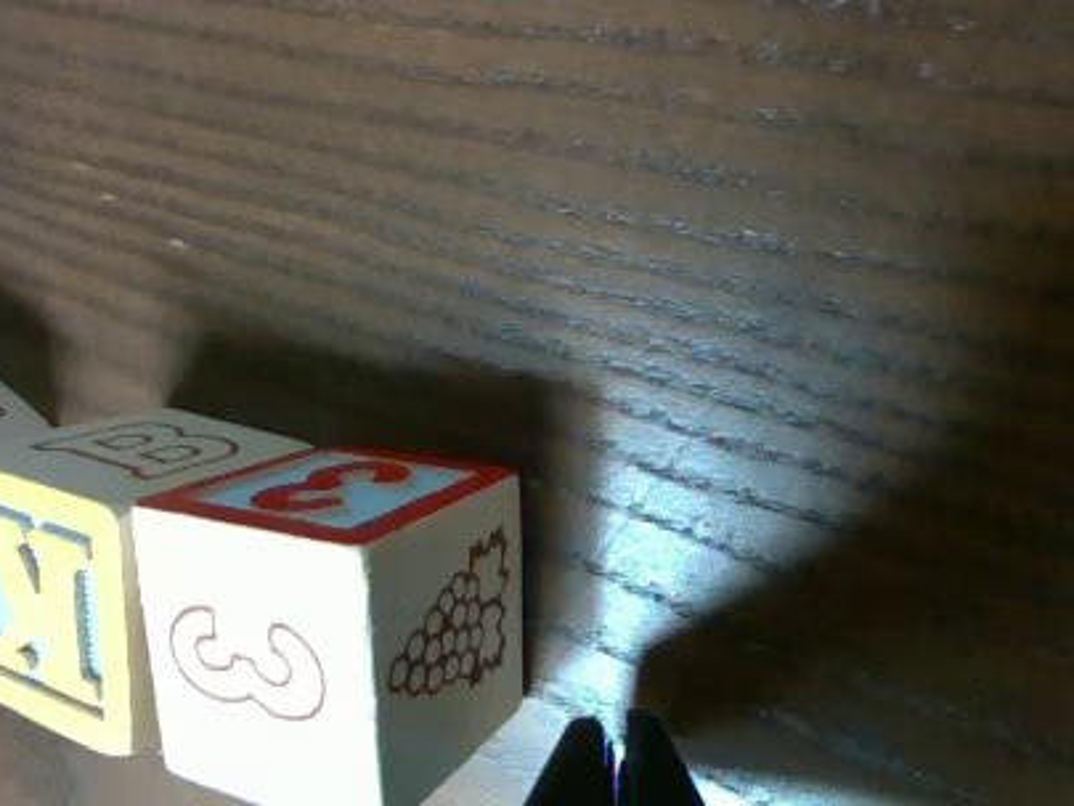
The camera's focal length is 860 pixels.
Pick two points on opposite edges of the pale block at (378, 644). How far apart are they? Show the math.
Real span ≈ 3.9 cm
Endpoints: (155, 644), (521, 644)
Apparent span = 521 - 155 = 366 px
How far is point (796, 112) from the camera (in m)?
0.080
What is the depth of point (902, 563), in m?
0.086
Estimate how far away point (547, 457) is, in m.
0.099
